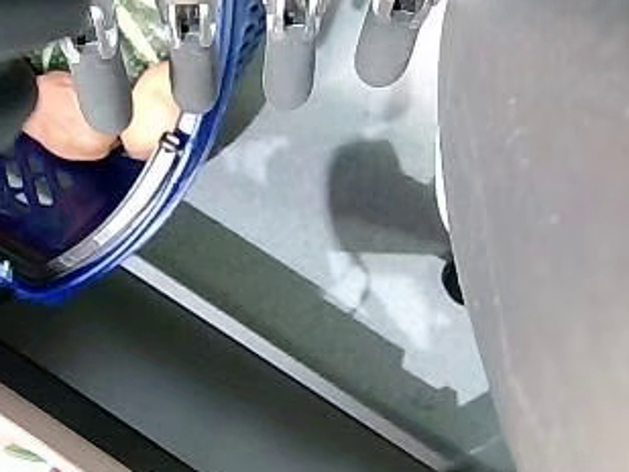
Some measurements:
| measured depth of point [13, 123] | 0.062 m |
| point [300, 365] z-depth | 0.790 m |
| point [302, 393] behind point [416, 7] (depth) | 0.523 m |
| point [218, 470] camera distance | 0.430 m |
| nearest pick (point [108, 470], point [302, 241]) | Point [108, 470] |
